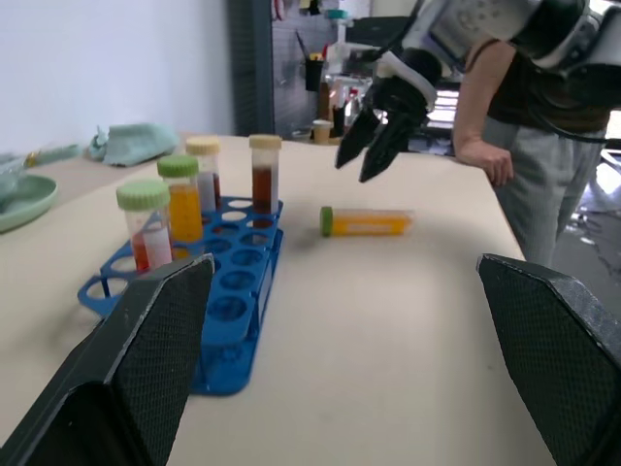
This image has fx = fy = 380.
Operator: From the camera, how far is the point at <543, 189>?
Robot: 87.1 cm
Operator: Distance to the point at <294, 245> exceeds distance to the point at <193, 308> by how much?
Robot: 36.6 cm
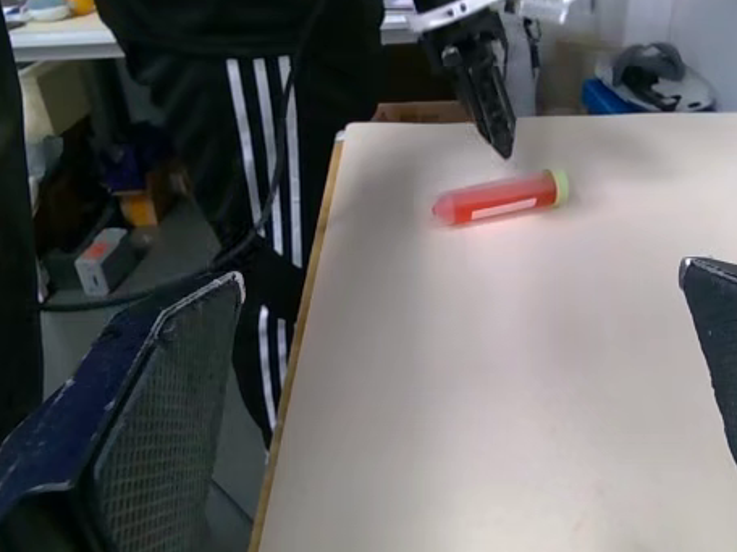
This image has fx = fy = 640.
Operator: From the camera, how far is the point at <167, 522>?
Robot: 7.3 cm
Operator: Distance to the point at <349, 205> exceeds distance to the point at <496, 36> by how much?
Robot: 9.6 cm
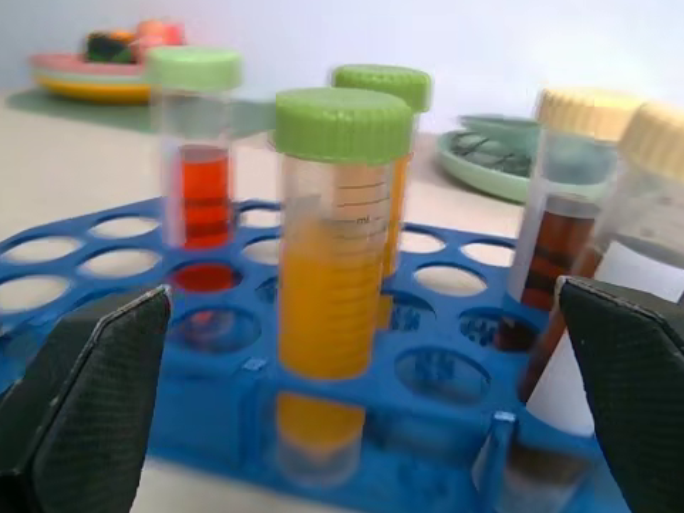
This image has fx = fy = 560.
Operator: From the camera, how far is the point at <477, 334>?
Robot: 21.4 cm
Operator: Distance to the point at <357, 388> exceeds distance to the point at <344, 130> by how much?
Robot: 2.9 cm
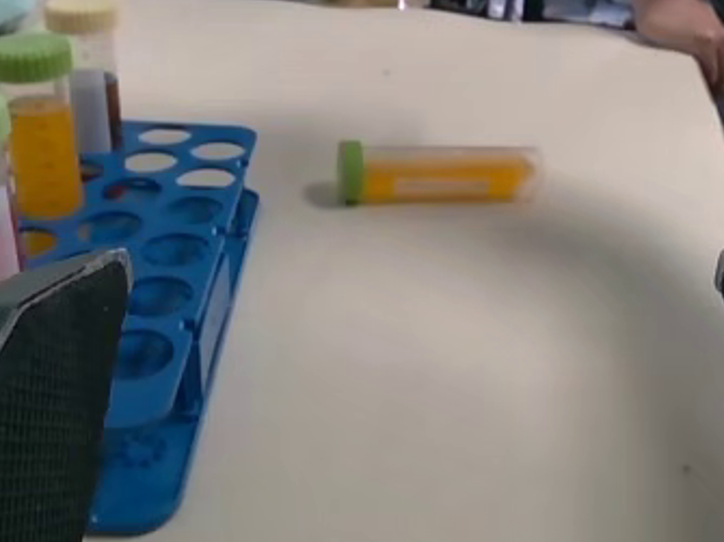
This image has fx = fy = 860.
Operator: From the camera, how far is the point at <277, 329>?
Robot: 38.8 cm
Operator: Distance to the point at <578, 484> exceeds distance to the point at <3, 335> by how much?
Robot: 23.9 cm
